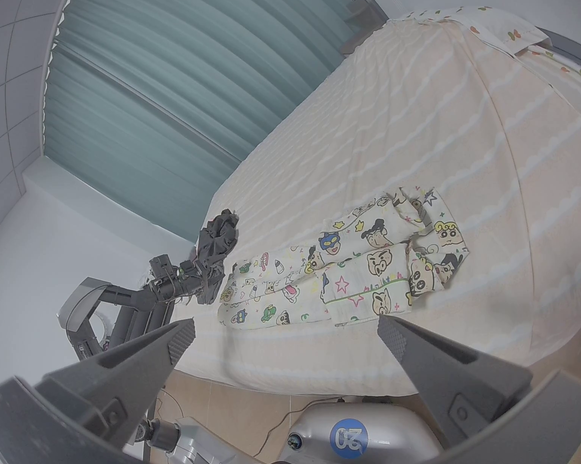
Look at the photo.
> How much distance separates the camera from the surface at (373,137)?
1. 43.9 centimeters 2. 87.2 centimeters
1
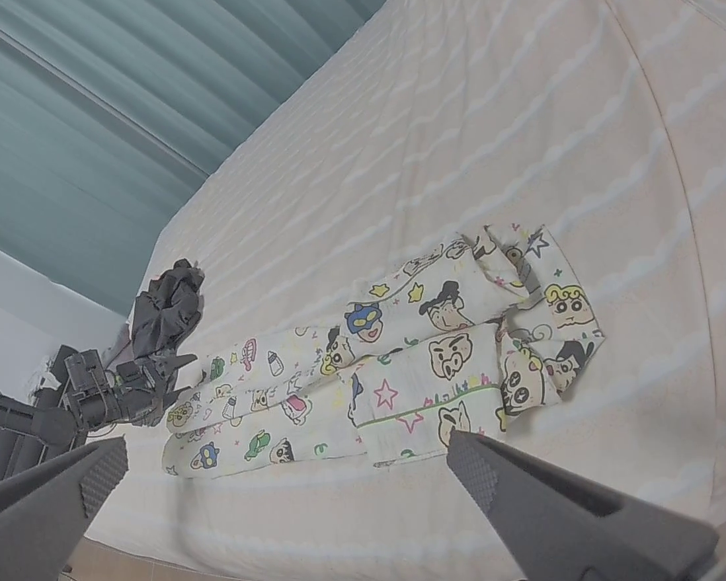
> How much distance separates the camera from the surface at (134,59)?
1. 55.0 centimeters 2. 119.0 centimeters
2
